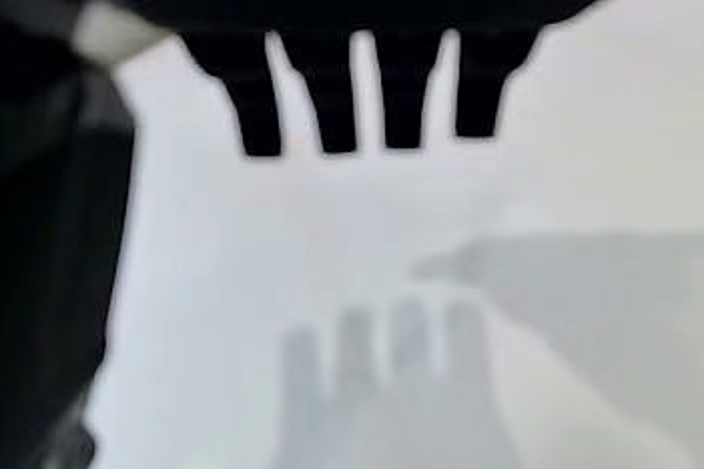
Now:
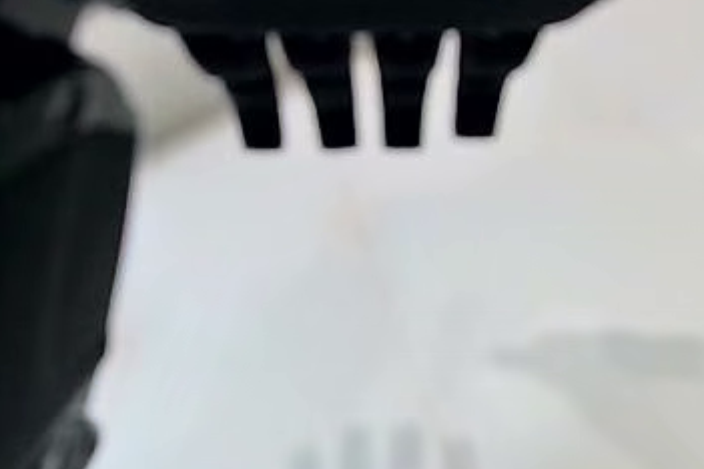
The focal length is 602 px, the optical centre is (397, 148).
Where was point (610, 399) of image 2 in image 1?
[557, 368]
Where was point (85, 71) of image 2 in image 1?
on the gripper
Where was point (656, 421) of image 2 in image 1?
[607, 387]
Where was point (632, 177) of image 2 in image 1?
[573, 124]
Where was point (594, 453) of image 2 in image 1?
[541, 430]
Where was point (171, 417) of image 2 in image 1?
hidden
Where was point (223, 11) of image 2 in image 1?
on the gripper
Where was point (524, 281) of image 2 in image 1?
[462, 248]
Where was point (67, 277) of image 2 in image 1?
on the gripper
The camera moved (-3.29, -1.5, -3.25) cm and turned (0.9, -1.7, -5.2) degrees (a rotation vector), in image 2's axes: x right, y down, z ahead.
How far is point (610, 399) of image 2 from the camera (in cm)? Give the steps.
Same point in image 1: (557, 368)
Lens distortion: small
Without the rotation = (557, 368) rotated by (-0.9, 1.7, 5.2) degrees = (556, 395)
Parallax in x = 556 - 610 = -54 px
Pixels from centre = 556 - 397 = 159 px
Depth = (focal length * move right - pixels from centre * move ahead) / parallax = (602 * (-3.29) - 159 * (-3.25)) / (-54) = (-1980.58 - (-516.75)) / (-54) = -1463.83 / (-54) = 27.1 cm
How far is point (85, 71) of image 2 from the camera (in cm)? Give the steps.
Same point in image 1: it moves with the camera, so can't triangulate
Depth by eye: about 7.8 cm
